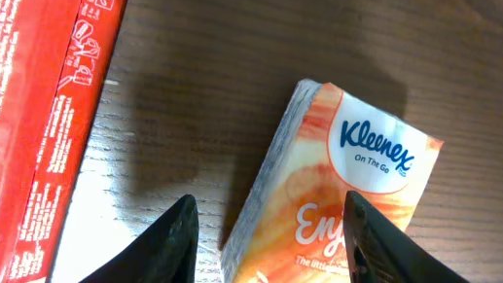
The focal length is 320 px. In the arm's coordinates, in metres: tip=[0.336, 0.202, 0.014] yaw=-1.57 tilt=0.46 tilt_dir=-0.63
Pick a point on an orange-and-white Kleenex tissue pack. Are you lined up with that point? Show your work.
Orange-and-white Kleenex tissue pack: pixel (344, 148)
Where the gripper would land: (265, 222)
Gap right in the picture ≈ 0.023 m
Gap up in the picture ≈ 0.023 m
Picture right, in the arm's axes = (cos(yaw), sin(yaw)) = (cos(-1.57), sin(-1.57)) = (0.001, -1.000)
Picture up, in the arm's axes = (-sin(yaw), cos(yaw)) = (1.000, 0.001)
Move = gap right × picture right + gap up × picture up = 0.023 × (0.001, -1.000) + 0.023 × (1.000, 0.001) = (0.023, -0.023) m
New position = tip + move = (0.336, 0.202) + (0.023, -0.023) = (0.359, 0.179) m
Distance to move = √(0.023² + (-0.023)²) = 0.033 m
Lined up (within 0.02 m)? 0.033 ≥ 0.02, so no
